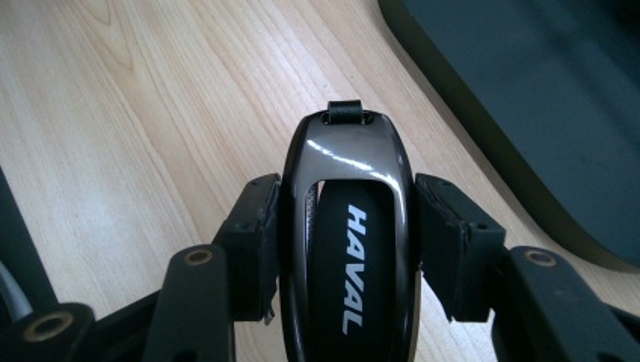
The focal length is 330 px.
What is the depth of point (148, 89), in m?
0.217
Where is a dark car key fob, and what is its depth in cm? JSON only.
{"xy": [349, 291], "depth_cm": 8.4}
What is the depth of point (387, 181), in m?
0.089
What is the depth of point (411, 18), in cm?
20.1
